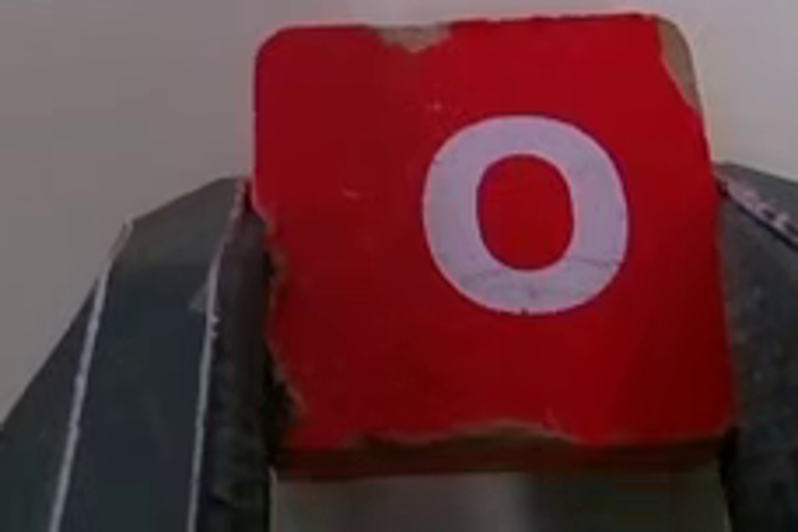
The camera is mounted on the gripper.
Not the length, the width: how wide is the red block?
Options: 6.3 centimetres | 1.4 centimetres | 3.0 centimetres
3.0 centimetres
Say the depth of the red block.
Options: 3.2 centimetres | 9.6 centimetres | 5.5 centimetres | 1.8 centimetres
9.6 centimetres
